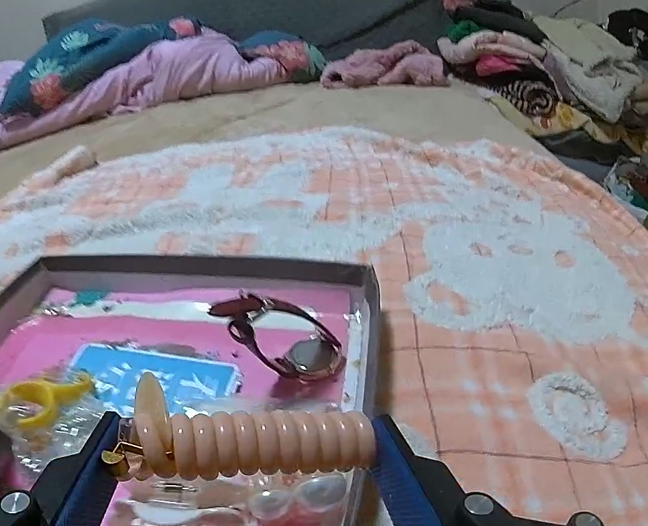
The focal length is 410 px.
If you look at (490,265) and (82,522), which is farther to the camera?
(490,265)

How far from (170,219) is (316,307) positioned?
0.241 m

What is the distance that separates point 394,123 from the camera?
81.9 centimetres

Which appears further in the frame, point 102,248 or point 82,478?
point 102,248

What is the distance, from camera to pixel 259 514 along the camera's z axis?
0.148m

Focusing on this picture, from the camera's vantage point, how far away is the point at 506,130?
2.641ft

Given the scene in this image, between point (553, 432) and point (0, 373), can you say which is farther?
point (0, 373)

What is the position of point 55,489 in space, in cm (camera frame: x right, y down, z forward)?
(-5.3, 4.6, 6.1)

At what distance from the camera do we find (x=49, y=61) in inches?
44.39

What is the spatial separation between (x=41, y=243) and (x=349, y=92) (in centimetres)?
99.0

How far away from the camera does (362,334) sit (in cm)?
27.1

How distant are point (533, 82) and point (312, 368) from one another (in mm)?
1487

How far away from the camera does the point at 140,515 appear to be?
0.130 m

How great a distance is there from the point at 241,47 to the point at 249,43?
0.037 m

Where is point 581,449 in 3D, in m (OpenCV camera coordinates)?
(0.156, 0.098, 0.188)

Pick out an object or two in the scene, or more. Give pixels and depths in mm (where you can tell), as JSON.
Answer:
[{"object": "tray", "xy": [369, 305]}, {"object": "peach coil", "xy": [265, 436], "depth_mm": 95}, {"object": "watch", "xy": [292, 339], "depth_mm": 276}]

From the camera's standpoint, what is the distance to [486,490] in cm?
17.1

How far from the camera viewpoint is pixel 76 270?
0.324 metres
